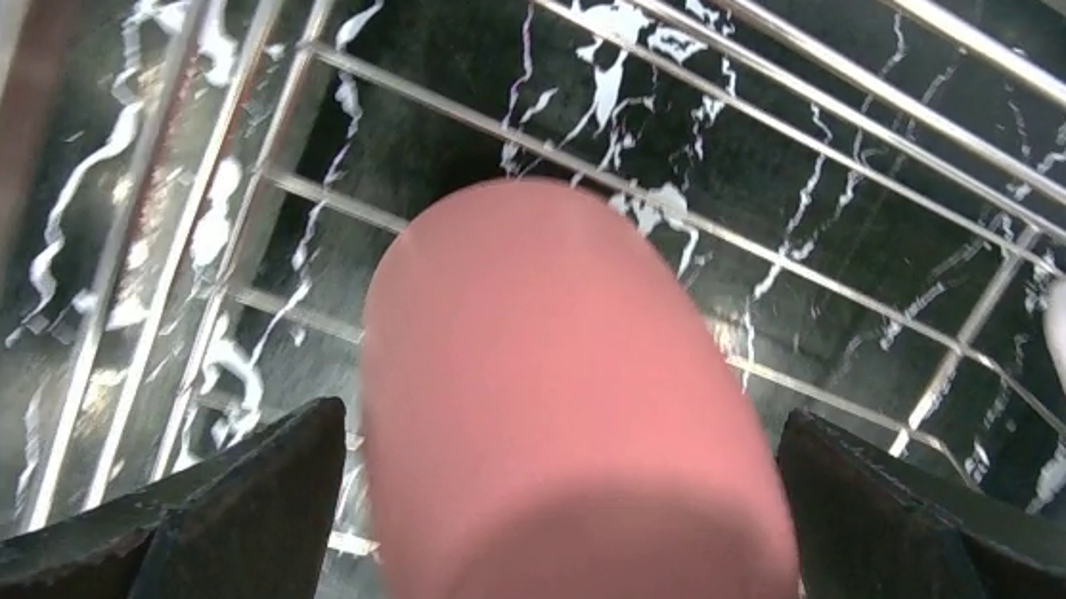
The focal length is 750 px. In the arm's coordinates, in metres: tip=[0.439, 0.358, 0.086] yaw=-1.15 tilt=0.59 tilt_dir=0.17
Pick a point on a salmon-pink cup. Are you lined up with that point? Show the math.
Salmon-pink cup: at (584, 532)
Going straight down, the gripper lands at: (555, 423)
Offset right in the picture: about -0.005 m (measured parallel to the ground, though from here the point appears right of the landing spot)
Offset up in the picture: about 0.012 m (measured parallel to the ground, though from here the point appears below the landing spot)
Picture right, in the arm's axes = (cos(yaw), sin(yaw)) = (cos(-1.15), sin(-1.15)) = (0.408, -0.913)
Picture up, in the arm's axes = (-sin(yaw), cos(yaw)) = (0.913, 0.408)
Move = offset right * picture right + offset up * picture up = -0.005 * (0.408, -0.913) + 0.012 * (0.913, 0.408) = (0.009, 0.009) m
New position = tip + move = (0.439, 0.358) + (0.009, 0.009) = (0.448, 0.367) m
Length of the move = sqrt(0.009^2 + 0.009^2) = 0.013 m
Lined up (within 0.02 m)? 0.013 < 0.02, so yes
